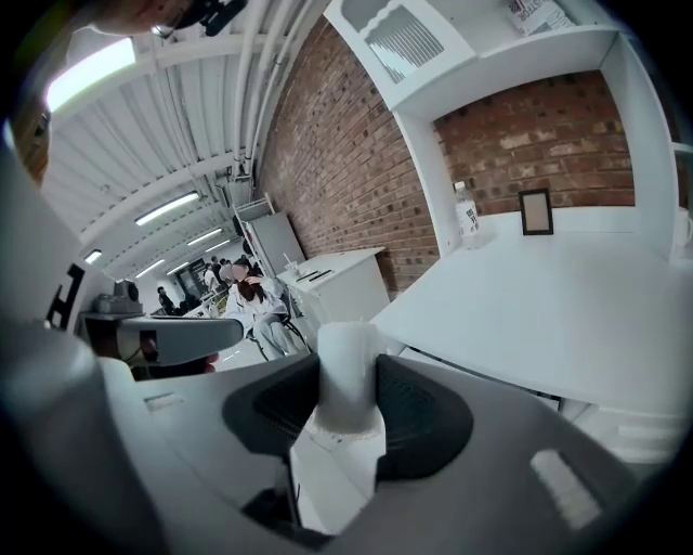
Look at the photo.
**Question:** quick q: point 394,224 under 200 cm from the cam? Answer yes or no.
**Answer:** Yes

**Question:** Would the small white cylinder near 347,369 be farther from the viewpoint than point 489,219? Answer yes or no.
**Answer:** No

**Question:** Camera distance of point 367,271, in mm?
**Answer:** It's roughly 1014 mm from the lens.

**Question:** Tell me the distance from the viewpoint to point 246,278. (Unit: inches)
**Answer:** The depth is 53.5 in.

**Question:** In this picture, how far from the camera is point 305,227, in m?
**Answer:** Estimated at 1.950 m.

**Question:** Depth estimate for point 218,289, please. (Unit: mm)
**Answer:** Depth: 4338 mm.

